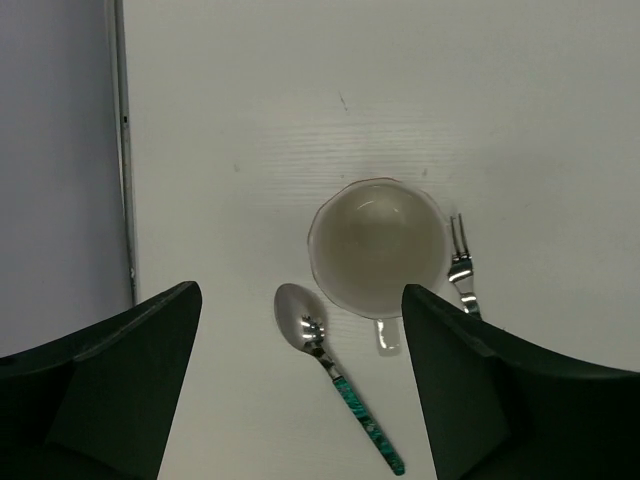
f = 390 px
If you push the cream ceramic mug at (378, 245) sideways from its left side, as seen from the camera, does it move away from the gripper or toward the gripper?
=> Away from the gripper
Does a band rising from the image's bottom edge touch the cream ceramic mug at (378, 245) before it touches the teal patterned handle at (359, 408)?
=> No
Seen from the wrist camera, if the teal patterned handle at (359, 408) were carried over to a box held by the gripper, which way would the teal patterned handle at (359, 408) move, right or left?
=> Left
